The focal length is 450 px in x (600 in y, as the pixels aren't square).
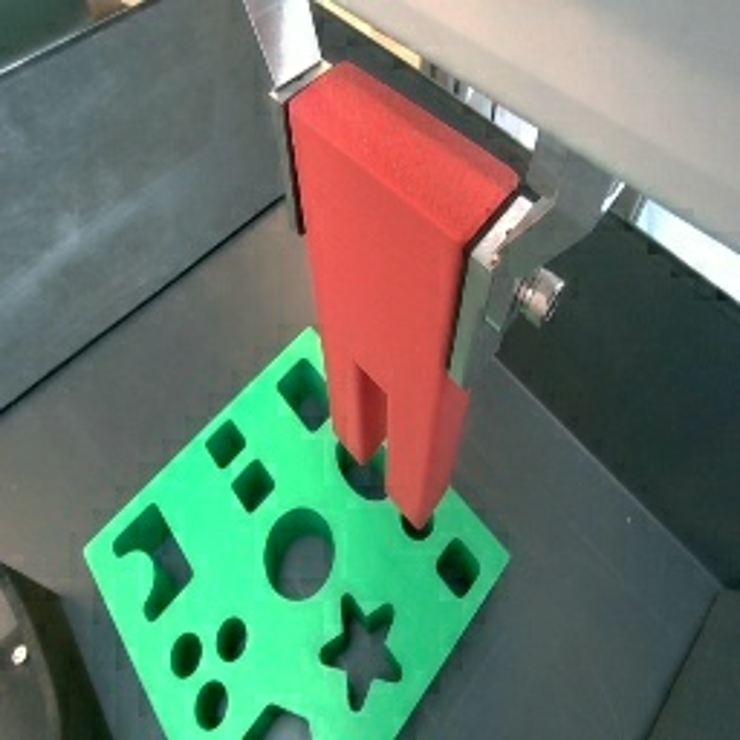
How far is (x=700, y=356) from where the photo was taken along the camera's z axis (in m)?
0.305

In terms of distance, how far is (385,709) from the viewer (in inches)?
11.46

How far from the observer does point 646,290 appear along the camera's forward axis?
314mm

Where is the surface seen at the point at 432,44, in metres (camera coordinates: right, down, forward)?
(0.013, -0.045, 0.083)

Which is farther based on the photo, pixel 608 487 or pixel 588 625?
pixel 608 487

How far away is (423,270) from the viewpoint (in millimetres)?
118

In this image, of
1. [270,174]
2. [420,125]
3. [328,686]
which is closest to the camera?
[420,125]

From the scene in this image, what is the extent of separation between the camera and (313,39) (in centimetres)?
13.0

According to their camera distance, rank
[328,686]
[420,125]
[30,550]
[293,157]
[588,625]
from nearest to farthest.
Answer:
[420,125]
[293,157]
[328,686]
[588,625]
[30,550]

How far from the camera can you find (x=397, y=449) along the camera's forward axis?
0.190 m

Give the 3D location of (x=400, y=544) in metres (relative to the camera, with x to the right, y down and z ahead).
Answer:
(0.029, 0.098, 0.337)

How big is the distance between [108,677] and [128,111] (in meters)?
0.426

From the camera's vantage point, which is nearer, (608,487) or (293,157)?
(293,157)

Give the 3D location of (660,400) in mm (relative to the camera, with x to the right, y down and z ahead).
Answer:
(229, 18, 342)

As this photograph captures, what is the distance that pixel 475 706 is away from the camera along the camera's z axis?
334mm

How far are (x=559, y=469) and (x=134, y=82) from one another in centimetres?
53.9

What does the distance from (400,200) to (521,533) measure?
1.100 feet

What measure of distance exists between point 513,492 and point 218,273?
0.368 metres

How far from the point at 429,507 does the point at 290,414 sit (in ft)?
0.640

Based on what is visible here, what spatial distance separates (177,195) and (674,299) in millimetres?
491

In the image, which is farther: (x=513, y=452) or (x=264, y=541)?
(x=513, y=452)

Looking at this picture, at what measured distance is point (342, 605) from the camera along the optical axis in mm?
326

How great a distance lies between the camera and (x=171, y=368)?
1.544 ft
